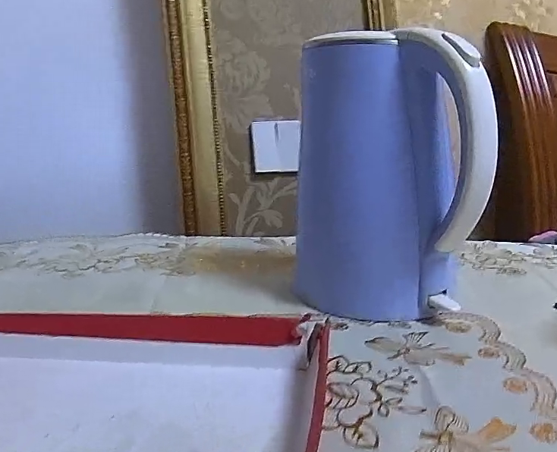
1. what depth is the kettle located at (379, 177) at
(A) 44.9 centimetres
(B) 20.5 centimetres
(A) 44.9 centimetres
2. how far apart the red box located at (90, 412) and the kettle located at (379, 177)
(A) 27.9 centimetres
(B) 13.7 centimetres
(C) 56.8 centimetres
(A) 27.9 centimetres
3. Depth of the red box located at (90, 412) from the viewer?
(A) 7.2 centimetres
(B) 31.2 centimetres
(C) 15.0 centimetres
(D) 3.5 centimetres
(B) 31.2 centimetres
